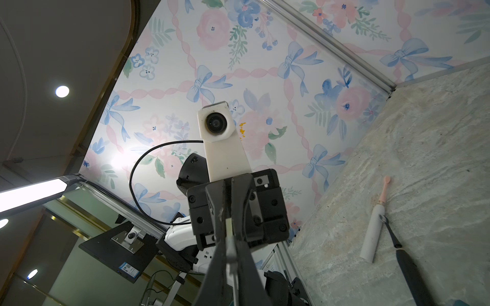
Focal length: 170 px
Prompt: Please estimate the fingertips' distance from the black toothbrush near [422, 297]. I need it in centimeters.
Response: 40 cm.

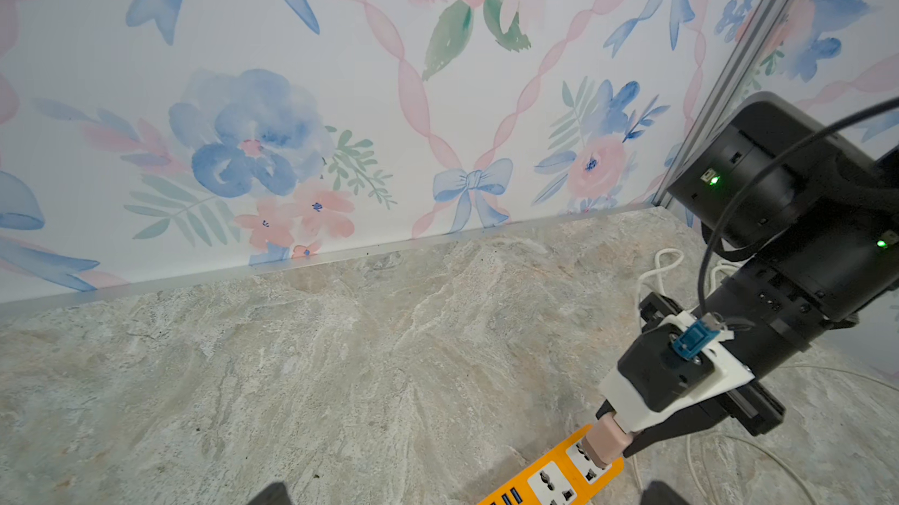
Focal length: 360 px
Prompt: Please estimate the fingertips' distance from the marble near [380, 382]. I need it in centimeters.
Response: 32 cm.

